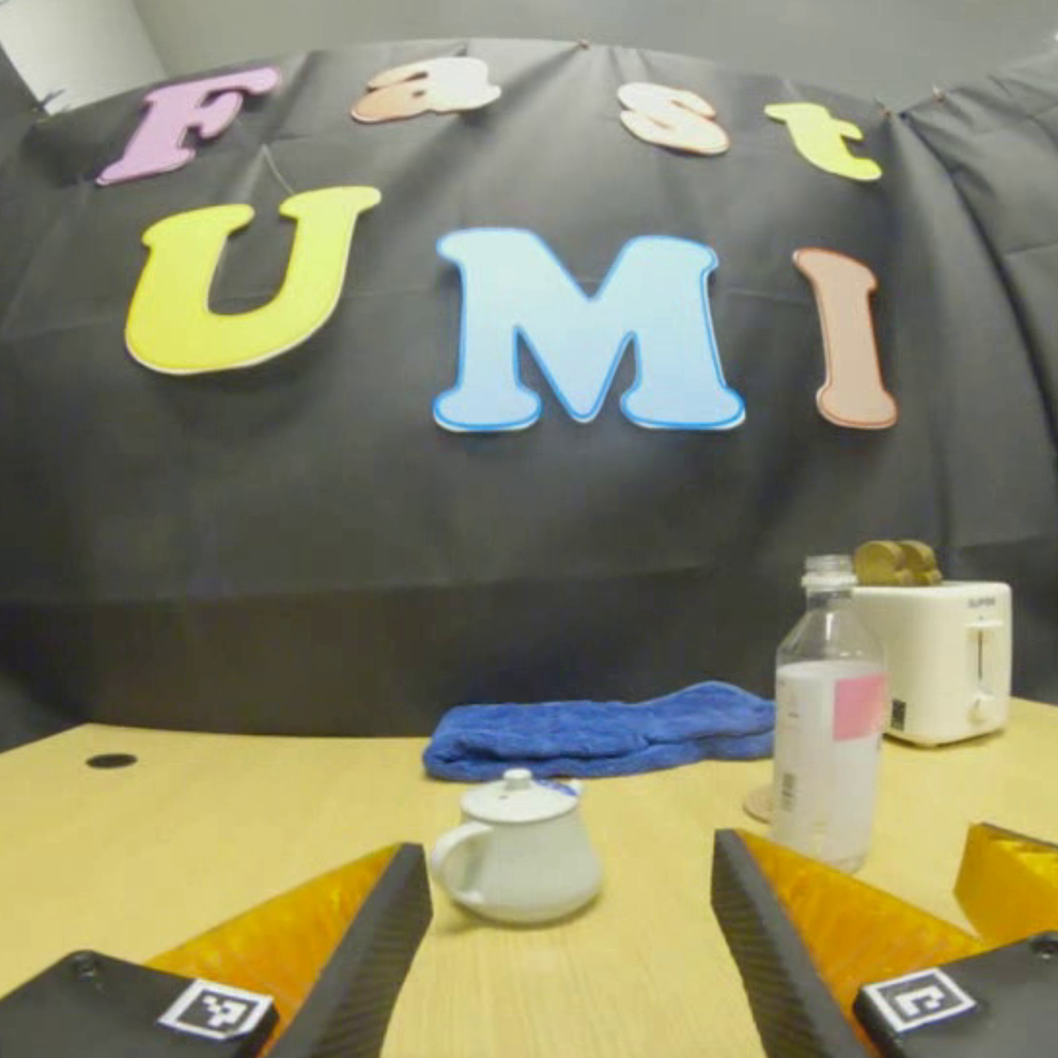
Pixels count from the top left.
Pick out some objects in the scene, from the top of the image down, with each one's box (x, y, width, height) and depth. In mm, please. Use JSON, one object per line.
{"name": "yellow letter U", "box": [124, 187, 257, 188], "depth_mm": 615}
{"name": "blue letter M", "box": [434, 228, 311, 204], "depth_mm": 680}
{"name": "orange letter I", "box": [794, 249, 103, 181], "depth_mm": 714}
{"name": "clear plastic bottle", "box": [770, 554, 119, 317], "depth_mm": 281}
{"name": "white toaster", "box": [852, 582, 159, 163], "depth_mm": 466}
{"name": "blue towel", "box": [424, 681, 350, 101], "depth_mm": 584}
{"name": "white ceramic teapot", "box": [430, 768, 171, 156], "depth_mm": 262}

